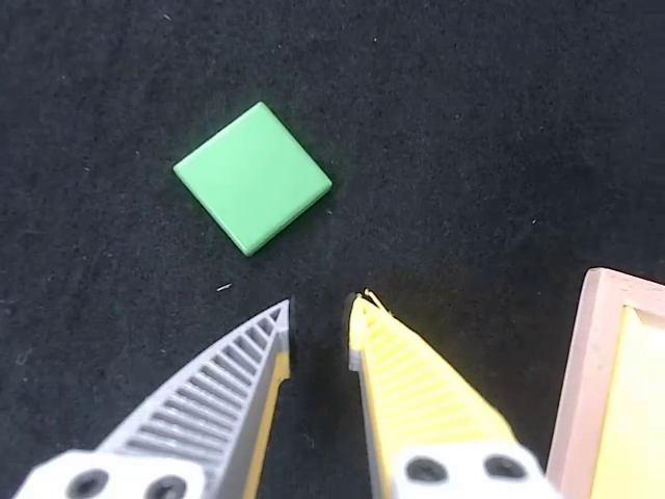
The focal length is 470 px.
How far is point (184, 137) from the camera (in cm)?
14.7
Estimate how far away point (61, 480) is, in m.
0.069
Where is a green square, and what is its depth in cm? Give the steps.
Location: (251, 177)
Edges: (216, 134), (291, 221)
Size in pixels = sqrt((291 - 216)**2 + (221 - 134)**2) = 115 px
Actual size ~ 3.4 cm
Depth = focal length * actual size / size in pixels = 470 * 3.4 / 115 = 13.9 cm
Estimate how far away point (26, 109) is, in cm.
14.4
